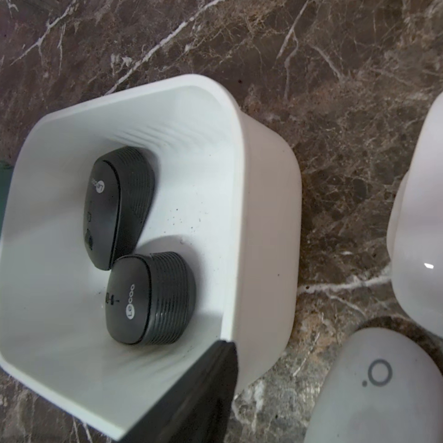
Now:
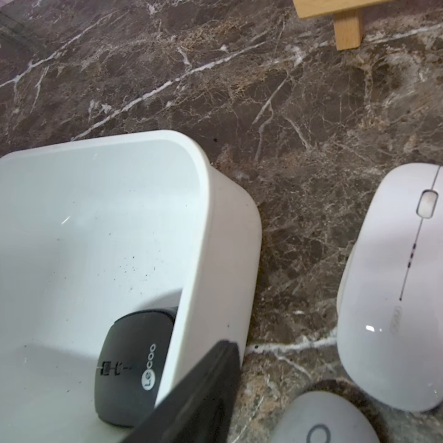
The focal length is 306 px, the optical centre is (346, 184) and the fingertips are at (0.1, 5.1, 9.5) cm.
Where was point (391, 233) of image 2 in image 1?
out of view
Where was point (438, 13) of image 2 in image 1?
out of view
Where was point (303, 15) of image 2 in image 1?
out of view
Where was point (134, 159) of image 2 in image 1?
[162, 110]
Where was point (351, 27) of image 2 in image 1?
out of view
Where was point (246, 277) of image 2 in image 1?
[291, 222]
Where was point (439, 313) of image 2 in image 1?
out of view
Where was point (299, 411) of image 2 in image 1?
[357, 346]
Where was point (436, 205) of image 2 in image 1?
out of view
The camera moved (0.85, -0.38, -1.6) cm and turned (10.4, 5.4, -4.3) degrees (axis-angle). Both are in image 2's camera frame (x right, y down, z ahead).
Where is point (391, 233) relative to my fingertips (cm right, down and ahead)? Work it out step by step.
In image 1: out of view, so can't triangulate
Depth: about 14.7 cm
Right of the camera: about 2.2 cm
Down from the camera: about 2.2 cm
From the fingertips = (right, down, depth) - fingertips = (2.2, 2.2, 14.7) - (0.1, 5.1, 9.5) = (2.1, -2.9, 5.2) cm
Between the fingers? no
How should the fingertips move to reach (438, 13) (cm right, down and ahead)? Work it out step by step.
In image 1: out of view, so can't triangulate
Depth: about 21.4 cm
Right of the camera: about 6.5 cm
Down from the camera: about -11.1 cm
From the fingertips = (right, down, depth) - fingertips = (6.5, -11.1, 21.4) - (0.1, 5.1, 9.5) = (6.4, -16.2, 11.9) cm
Between the fingers? no
